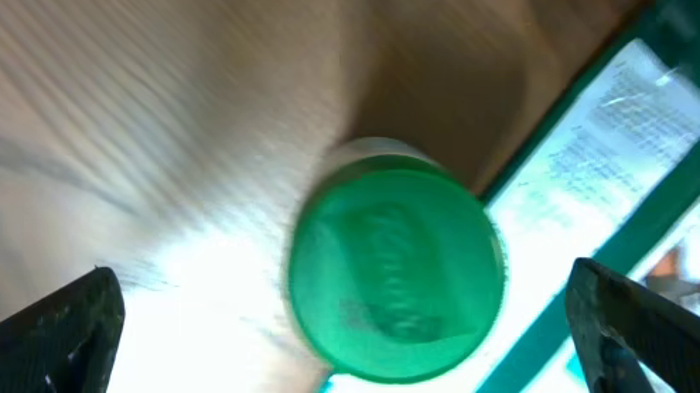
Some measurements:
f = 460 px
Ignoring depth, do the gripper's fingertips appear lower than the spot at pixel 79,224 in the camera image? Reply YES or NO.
YES.
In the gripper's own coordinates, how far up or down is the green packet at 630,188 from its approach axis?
Go 1.3 inches down.
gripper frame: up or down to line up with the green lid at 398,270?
Move down.
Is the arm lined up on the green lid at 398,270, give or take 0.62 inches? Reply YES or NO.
NO
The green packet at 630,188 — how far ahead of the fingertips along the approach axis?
Looks like 4.0 inches.
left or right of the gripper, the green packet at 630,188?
I'd say right.
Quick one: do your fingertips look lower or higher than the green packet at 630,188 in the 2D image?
In the 2D image, the fingertips appear lower than the green packet at 630,188.
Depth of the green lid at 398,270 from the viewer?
The green lid at 398,270 sits about 5.4 inches away.
